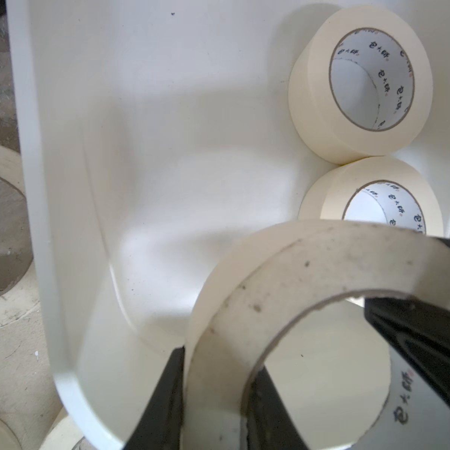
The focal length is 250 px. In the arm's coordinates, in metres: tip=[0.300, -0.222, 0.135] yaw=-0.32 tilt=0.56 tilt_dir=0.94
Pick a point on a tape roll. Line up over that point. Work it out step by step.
Tape roll: pixel (360, 78)
Where the gripper would land: (217, 363)
Offset right in the picture ≈ 0.164 m
Offset up in the picture ≈ 0.187 m
Picture right, in the arm's axes = (cos(yaw), sin(yaw)) = (cos(-0.32), sin(-0.32)) = (0.949, -0.315)
Picture up, in the arm's axes = (-sin(yaw), cos(yaw)) = (0.315, 0.949)
Move = offset right × picture right + offset up × picture up = 0.164 × (0.949, -0.315) + 0.187 × (0.315, 0.949) = (0.215, 0.126) m
Target = tip + move = (0.300, -0.222) + (0.215, 0.126) = (0.515, -0.096) m
Length of the move = √(0.215² + 0.126²) = 0.249 m
Lined up to begin with (within 0.02 m)? 0.249 ≥ 0.02, so no
